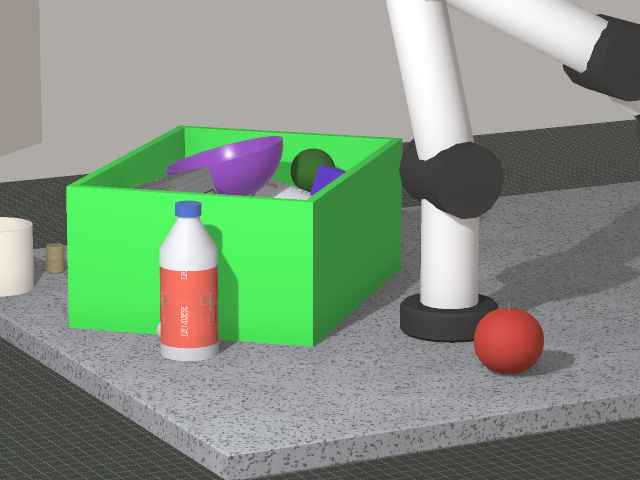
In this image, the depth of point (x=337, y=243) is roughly 3.24 meters.
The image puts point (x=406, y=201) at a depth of 7.71 meters.
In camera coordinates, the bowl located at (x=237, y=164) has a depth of 3.32 meters.
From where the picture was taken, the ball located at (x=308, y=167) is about 3.43 meters away.
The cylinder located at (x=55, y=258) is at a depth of 3.50 meters.
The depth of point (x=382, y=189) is 3.42 meters.
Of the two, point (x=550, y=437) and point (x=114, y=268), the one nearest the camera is point (x=114, y=268).
